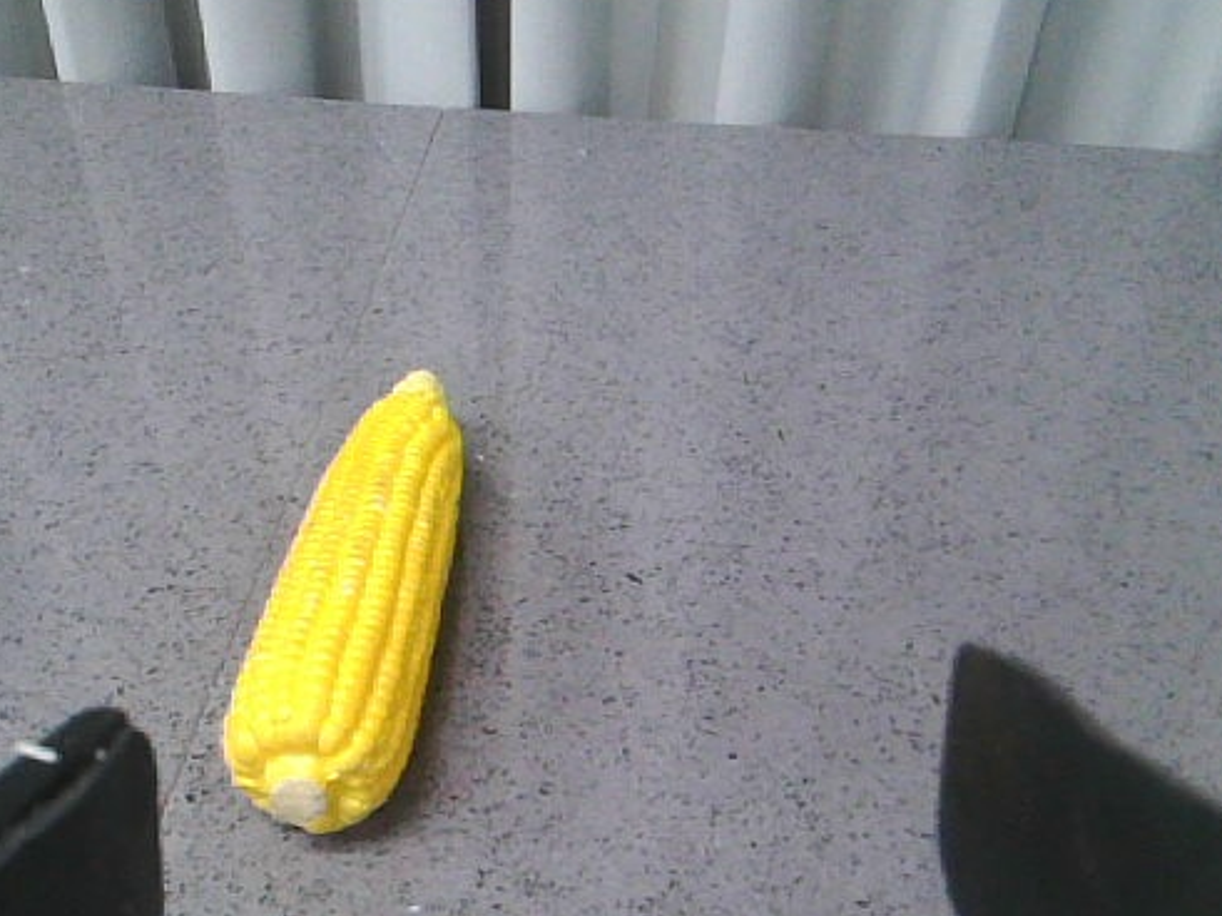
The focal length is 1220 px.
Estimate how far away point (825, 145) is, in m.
0.664
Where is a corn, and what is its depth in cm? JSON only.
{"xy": [319, 730], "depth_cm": 30.4}
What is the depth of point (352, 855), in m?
0.326
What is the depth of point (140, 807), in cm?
11.1
